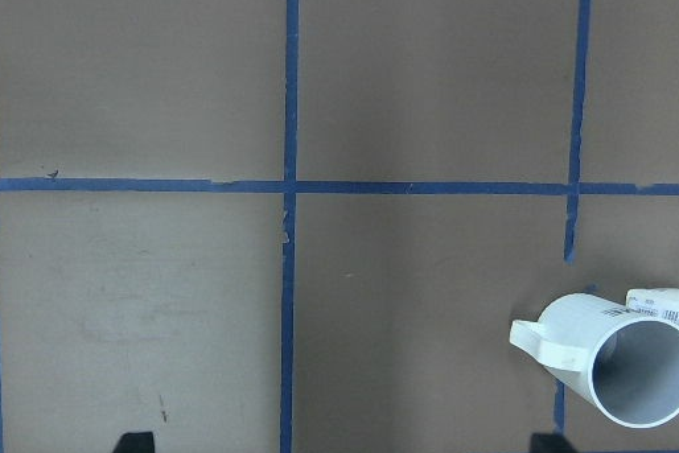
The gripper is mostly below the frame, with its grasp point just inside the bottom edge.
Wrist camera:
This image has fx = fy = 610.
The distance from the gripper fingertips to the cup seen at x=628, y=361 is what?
The separation between the fingertips and the cup seen at x=628, y=361 measures 0.443m.
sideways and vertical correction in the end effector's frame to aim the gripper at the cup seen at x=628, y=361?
The alignment correction needed for the cup seen at x=628, y=361 in the tool frame is 0.266m right and 0.092m down.
